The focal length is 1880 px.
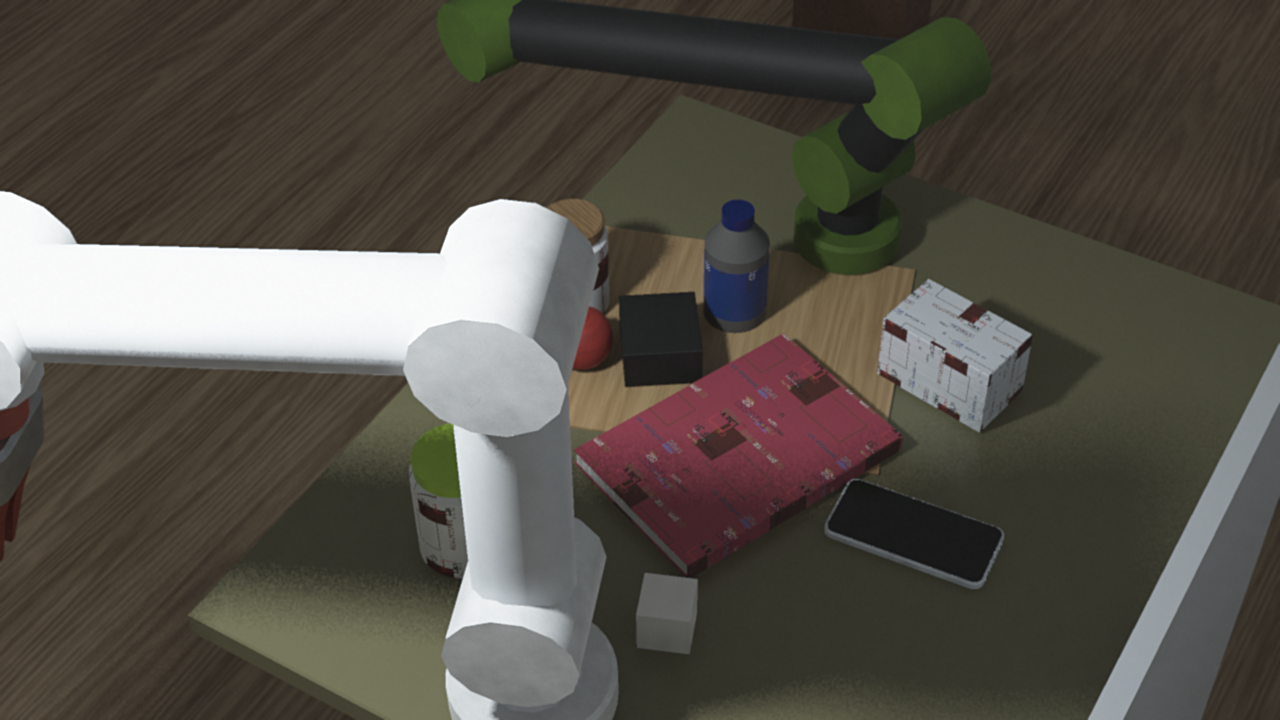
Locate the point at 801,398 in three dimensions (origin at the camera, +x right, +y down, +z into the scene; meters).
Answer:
(0.144, 0.034, 1.677)

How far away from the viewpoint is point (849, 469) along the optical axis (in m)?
1.618

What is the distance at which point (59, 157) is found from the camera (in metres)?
3.214

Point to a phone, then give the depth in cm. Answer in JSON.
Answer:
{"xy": [915, 533], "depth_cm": 158.1}

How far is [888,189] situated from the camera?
1910mm

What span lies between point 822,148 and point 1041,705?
1.818 feet

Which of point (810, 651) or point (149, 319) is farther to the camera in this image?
point (810, 651)

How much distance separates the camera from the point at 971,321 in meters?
1.666

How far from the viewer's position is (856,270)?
1808 millimetres

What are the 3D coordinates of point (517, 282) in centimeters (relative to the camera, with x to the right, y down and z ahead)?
(-7.4, -4.7, 113.9)

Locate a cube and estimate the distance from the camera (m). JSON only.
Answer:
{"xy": [666, 613], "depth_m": 1.482}

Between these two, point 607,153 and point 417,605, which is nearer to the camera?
point 417,605

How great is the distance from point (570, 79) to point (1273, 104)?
1.232 metres

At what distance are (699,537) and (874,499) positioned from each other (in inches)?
6.28

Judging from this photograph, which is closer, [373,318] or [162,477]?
[373,318]

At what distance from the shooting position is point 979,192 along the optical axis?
312.0 cm

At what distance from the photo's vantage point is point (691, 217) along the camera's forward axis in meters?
1.883

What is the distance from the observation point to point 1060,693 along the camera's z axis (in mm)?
1476

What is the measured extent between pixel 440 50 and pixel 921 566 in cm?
208.8
